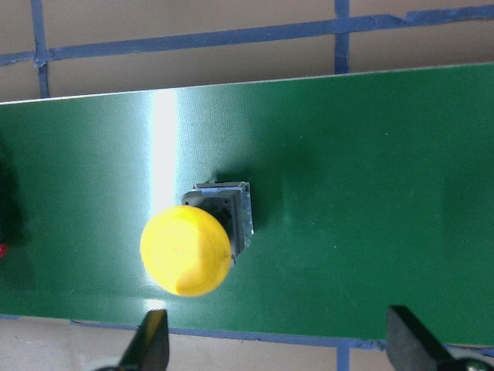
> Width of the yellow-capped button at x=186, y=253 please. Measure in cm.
~4.1 cm
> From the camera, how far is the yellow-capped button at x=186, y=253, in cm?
~15.1 cm
